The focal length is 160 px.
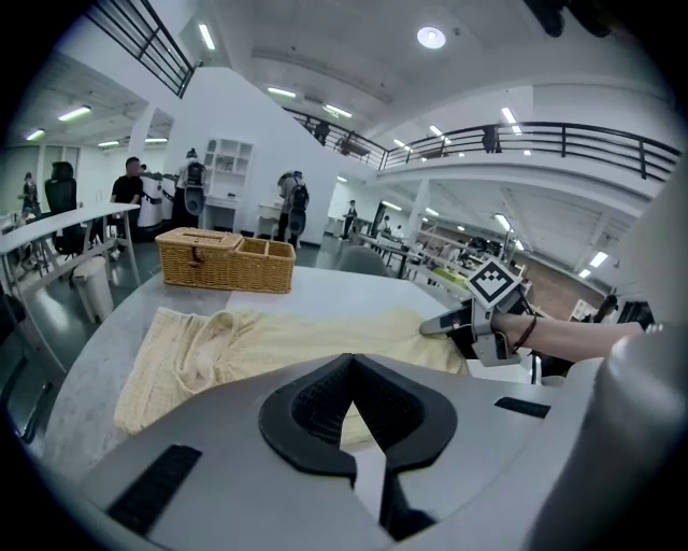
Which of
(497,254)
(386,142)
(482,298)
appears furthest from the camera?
(386,142)

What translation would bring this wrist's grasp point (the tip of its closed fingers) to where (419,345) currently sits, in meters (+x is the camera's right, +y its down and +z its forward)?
(0.123, 0.080, 0.164)

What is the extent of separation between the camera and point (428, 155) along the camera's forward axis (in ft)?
11.975

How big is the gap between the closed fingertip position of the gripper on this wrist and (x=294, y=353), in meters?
0.146

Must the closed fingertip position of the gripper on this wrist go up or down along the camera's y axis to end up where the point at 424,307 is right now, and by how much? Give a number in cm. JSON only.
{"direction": "down", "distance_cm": 6.5}

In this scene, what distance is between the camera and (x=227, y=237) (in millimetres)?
328

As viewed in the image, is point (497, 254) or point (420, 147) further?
point (420, 147)

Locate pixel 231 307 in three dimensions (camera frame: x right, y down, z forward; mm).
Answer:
(-226, 64, 271)

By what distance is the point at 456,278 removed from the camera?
336.7cm

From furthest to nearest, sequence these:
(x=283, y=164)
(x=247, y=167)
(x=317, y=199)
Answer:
(x=317, y=199) > (x=283, y=164) > (x=247, y=167)

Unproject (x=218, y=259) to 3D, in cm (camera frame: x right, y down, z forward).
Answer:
(-26.4, -2.9, 27.8)

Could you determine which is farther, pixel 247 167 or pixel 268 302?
pixel 247 167

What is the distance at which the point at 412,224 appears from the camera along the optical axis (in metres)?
3.625

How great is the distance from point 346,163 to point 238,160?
3517 millimetres

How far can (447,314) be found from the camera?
25.2cm

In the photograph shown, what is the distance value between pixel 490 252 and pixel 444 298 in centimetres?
241.5

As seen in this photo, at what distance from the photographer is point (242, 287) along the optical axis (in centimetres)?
32.4

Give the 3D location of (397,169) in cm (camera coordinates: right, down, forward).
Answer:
(141.9, -309.7, 422.1)

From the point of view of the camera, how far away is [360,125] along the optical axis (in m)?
6.411

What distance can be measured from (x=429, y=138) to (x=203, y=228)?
18.884ft

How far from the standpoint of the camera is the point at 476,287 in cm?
21.6

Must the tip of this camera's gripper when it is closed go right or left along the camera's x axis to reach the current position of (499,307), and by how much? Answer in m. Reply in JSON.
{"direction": "right", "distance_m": 0.228}

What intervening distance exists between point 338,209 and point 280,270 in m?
6.481

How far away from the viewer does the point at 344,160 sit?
15.726ft

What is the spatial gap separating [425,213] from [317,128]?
449.7 cm

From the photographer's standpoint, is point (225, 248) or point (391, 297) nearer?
point (225, 248)

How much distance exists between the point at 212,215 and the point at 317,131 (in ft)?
14.138
